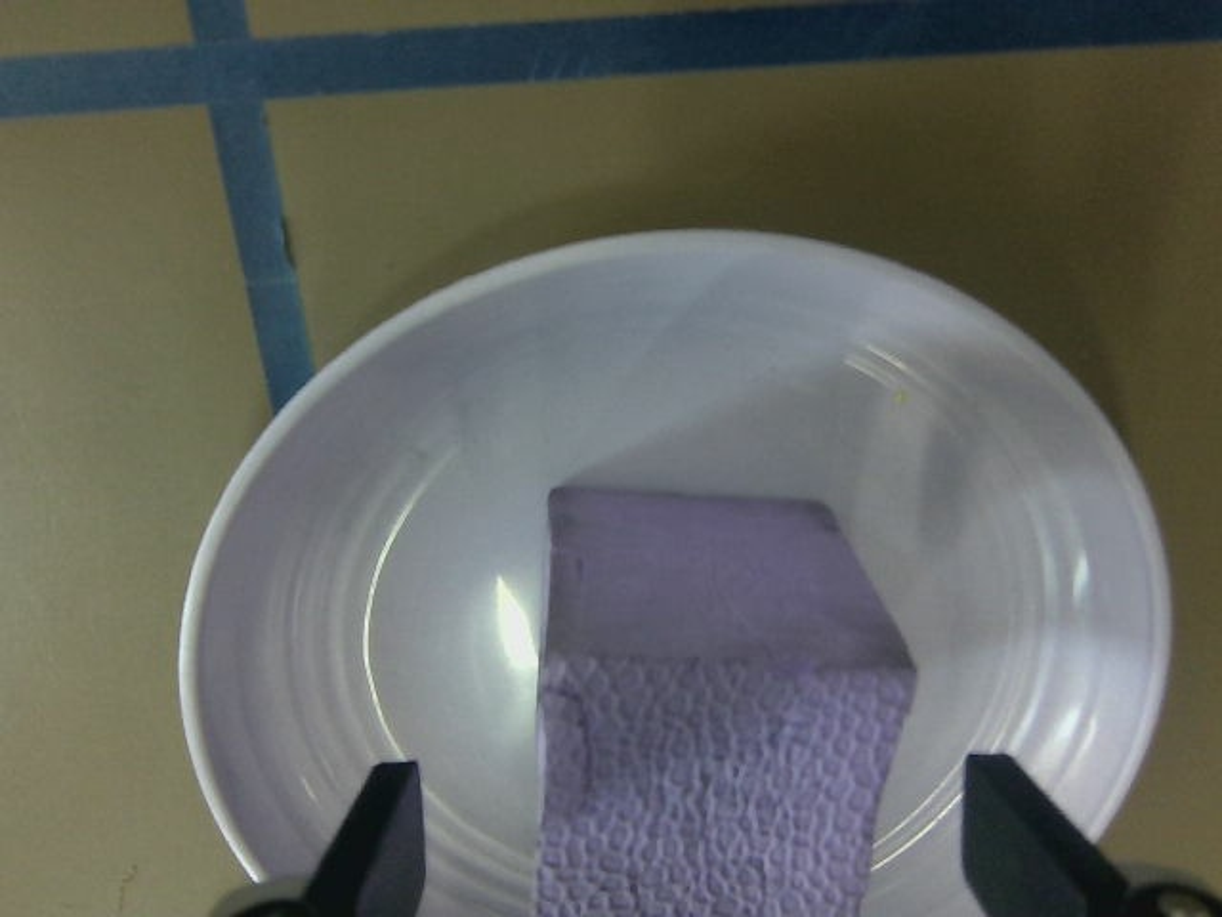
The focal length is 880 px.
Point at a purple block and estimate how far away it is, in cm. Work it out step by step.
Position in the image: (728, 682)
Opposite edges: (540, 702), (907, 709)
Span in the image = √((907 − 540)² + (709 − 702)²) = 367 px
Physical span ≈ 5.6 cm
Distance = focal length × physical span ÷ span in the image = 880 × 5.6 ÷ 367 = 13.4 cm
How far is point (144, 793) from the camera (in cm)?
21.6
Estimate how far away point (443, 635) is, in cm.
19.7
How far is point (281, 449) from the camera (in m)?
0.156
